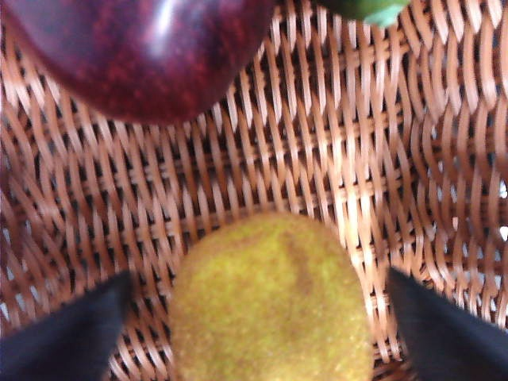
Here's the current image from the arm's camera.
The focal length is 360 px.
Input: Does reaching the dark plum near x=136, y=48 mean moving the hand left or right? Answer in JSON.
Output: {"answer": "left"}
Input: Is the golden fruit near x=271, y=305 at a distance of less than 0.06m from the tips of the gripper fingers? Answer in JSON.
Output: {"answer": true}
